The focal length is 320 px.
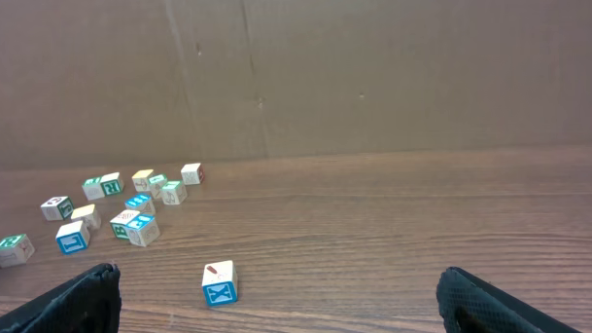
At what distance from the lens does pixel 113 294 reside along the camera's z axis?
85 mm

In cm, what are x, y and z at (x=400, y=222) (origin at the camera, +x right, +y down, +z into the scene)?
(13.5, 7.3, 41.3)

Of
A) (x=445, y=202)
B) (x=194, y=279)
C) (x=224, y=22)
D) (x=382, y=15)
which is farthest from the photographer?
(x=224, y=22)

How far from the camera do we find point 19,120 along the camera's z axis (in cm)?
73.5

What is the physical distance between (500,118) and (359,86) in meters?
0.25

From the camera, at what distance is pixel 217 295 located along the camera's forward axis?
1.036ft

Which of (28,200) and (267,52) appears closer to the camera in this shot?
(267,52)

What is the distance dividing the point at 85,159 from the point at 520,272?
863mm

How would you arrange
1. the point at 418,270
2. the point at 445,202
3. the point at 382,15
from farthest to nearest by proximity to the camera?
the point at 382,15, the point at 445,202, the point at 418,270

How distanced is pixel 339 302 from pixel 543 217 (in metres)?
0.28

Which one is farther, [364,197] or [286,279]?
[364,197]

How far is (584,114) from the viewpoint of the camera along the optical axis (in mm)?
534

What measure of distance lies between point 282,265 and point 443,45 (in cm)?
43.8

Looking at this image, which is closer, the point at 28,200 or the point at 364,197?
the point at 364,197

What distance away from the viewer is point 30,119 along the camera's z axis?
0.73 metres

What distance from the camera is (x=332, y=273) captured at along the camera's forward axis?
0.35 meters

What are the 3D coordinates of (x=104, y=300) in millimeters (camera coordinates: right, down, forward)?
(-50, 35, 80)

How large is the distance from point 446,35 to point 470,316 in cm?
54.0

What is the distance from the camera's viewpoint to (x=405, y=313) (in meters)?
0.29

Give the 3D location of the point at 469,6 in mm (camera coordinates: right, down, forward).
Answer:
(271, -251, 496)

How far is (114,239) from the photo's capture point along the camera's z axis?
17.80 inches

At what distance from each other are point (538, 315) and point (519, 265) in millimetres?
320

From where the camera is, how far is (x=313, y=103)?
0.59 meters
